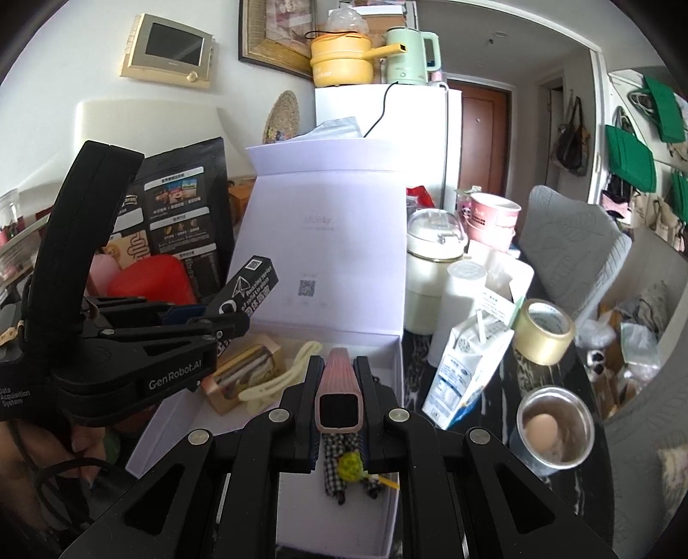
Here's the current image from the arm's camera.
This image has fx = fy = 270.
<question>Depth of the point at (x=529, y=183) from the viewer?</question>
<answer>About 2.255 meters.</answer>
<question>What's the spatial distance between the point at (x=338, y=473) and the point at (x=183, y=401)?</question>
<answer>About 0.174 meters.</answer>
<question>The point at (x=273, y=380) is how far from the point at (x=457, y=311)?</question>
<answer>About 0.210 meters.</answer>
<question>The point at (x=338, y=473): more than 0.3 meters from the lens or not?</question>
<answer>No.</answer>
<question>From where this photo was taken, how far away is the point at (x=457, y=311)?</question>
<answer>About 0.260 meters.</answer>
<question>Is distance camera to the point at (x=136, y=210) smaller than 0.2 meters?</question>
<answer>No.</answer>
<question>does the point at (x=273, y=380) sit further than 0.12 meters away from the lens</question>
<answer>Yes.</answer>
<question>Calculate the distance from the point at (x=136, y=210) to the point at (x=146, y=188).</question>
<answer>About 0.032 meters.</answer>
